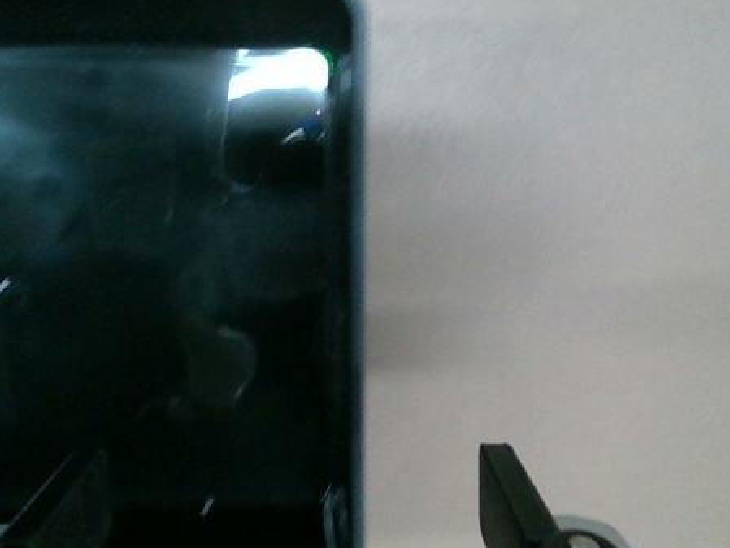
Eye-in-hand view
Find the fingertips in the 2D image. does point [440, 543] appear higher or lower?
Lower.
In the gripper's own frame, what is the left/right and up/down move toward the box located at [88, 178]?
Left 4.0 inches / up 2.7 inches.
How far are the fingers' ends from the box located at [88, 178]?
~7.2 inches.
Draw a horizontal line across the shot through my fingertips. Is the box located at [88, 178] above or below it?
Above.
